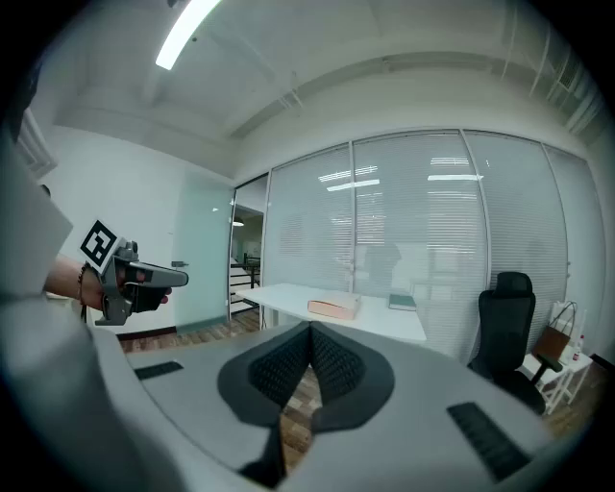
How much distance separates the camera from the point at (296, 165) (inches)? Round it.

approx. 63 in

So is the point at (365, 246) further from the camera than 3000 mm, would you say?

no

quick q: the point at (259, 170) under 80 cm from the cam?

no

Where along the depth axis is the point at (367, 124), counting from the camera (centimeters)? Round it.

approx. 117 cm

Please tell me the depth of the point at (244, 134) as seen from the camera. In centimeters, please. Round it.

approx. 230 cm

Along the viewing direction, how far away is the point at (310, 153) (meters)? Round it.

approx. 1.47 m

